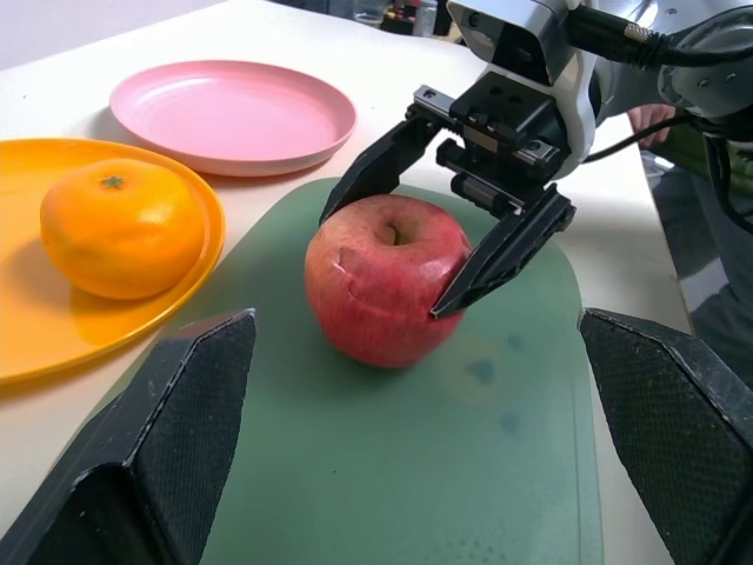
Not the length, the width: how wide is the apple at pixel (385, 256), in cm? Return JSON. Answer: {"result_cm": 6.0}
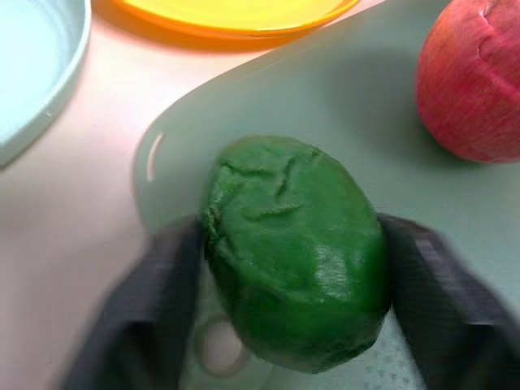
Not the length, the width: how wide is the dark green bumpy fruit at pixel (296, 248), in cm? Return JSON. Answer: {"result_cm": 4.6}
